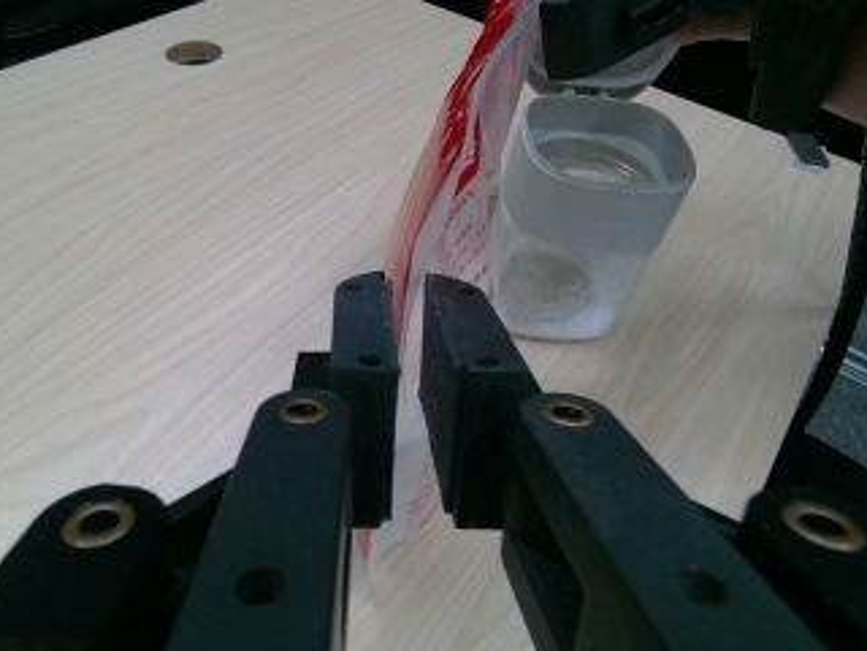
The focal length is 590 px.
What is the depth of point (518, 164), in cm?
25.8
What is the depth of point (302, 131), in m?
0.445
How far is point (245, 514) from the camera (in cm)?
5.8
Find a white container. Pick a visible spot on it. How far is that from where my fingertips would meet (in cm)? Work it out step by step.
Where the fingertips would meet: pixel (415, 364), depth ≈ 11.4 cm
White container: pixel (554, 267), depth ≈ 27.8 cm
Forward = object depth − fingertip depth = 27.8 − 11.4 = 16.4 cm
Right of the fingertips ≈ 7.9 cm
Down from the fingertips ≈ -3.5 cm
Total distance = √(forward² + right² + down²) = √(16.4² + 7.9² + (-3.5)²) = 18.5 cm
